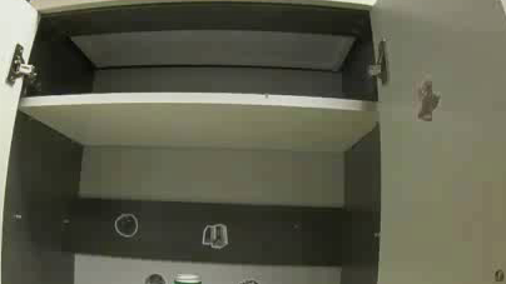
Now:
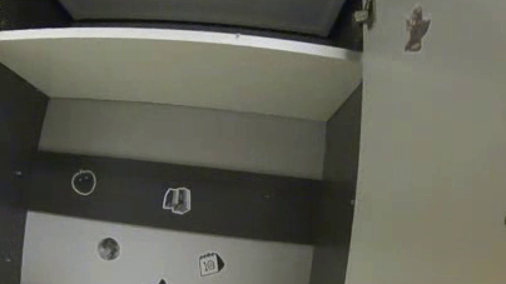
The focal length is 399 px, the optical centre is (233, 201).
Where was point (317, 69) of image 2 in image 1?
[337, 118]
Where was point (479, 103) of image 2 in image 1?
[477, 178]
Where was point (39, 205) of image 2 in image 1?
[85, 249]
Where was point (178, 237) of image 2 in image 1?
[218, 268]
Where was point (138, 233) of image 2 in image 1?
[180, 267]
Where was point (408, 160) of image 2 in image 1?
[423, 212]
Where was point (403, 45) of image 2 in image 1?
[416, 110]
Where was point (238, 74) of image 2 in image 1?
[265, 124]
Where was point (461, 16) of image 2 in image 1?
[464, 100]
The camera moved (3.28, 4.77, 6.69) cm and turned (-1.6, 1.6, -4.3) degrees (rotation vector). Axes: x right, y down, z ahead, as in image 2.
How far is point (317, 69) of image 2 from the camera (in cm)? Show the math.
In image 1: (337, 118)
Lens distortion: too large to triangulate
Depth ≈ 44.3 cm
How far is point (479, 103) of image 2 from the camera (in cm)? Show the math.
In image 1: (477, 178)
Lens distortion: too large to triangulate
Depth ≈ 17.9 cm
